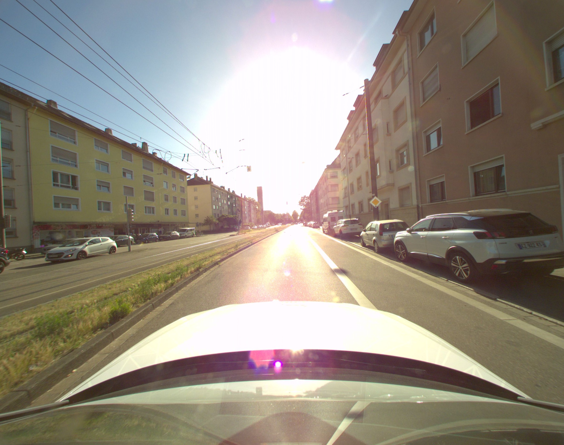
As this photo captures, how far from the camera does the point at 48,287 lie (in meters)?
5.97

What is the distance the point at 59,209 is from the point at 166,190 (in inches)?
826

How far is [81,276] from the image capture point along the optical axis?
289 inches

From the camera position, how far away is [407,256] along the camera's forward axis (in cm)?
739

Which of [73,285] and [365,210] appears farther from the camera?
[365,210]

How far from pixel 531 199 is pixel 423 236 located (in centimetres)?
485

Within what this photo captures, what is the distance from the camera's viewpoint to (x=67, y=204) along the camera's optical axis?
25215 mm

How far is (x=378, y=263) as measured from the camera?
7513mm

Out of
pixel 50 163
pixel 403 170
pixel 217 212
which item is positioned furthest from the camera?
pixel 217 212

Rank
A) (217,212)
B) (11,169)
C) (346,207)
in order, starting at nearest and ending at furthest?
1. (11,169)
2. (346,207)
3. (217,212)

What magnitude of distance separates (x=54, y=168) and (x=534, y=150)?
38272 millimetres

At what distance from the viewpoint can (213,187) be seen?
69.8 metres

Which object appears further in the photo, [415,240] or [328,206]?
[328,206]

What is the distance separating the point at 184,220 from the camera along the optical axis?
5053cm

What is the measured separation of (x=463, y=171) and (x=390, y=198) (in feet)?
26.7

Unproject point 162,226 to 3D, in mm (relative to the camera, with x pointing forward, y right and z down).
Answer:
(41993, -24474, 1127)

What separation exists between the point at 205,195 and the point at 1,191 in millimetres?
51107

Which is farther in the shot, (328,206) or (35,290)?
(328,206)

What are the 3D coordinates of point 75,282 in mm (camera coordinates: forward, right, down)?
(6533, -6525, 1872)

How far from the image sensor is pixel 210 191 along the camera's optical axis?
6748cm

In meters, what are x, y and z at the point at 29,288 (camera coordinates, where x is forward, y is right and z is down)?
(6.10, -7.42, 1.91)

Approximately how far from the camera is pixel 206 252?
12.2 metres

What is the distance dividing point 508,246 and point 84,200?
37.7m
